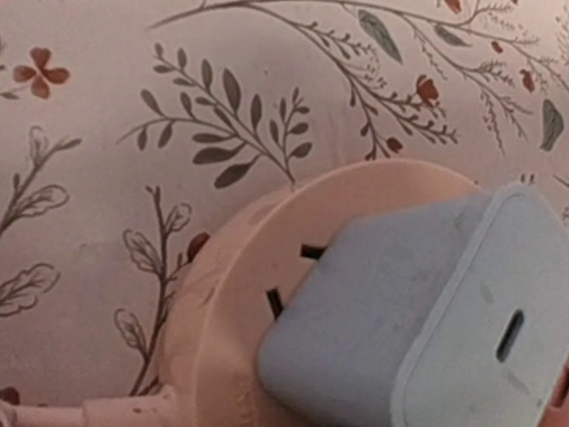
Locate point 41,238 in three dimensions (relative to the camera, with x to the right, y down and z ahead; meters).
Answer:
(-0.052, 0.006, 0.106)

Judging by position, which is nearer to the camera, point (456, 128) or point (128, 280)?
point (128, 280)

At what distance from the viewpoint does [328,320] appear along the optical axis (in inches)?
3.24

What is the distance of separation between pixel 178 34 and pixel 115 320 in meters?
0.073

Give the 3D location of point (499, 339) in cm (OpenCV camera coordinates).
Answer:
(2.9, 1.7, 6.6)

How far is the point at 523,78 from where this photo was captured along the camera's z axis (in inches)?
8.74

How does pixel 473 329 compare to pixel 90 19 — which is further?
pixel 90 19

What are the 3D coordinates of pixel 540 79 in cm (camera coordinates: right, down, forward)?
(12.3, -6.5, 23.1)

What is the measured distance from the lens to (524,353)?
6.8cm

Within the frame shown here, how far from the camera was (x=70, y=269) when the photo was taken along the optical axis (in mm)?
108

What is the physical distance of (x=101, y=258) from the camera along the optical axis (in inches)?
4.42

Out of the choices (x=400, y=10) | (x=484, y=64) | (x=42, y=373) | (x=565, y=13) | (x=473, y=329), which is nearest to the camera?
(x=473, y=329)

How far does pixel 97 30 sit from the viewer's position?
0.120 m

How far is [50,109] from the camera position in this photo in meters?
0.111

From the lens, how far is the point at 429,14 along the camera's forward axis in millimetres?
191

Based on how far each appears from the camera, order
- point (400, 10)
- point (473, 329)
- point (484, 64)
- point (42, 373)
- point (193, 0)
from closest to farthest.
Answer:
point (473, 329) → point (42, 373) → point (193, 0) → point (400, 10) → point (484, 64)

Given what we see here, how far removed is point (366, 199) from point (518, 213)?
0.135ft

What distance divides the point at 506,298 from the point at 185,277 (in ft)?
0.246

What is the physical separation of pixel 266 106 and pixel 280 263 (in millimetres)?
58

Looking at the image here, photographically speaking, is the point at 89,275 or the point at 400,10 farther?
the point at 400,10

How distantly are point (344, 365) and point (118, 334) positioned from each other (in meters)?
0.060

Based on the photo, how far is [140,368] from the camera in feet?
0.367

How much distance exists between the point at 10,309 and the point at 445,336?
0.281ft
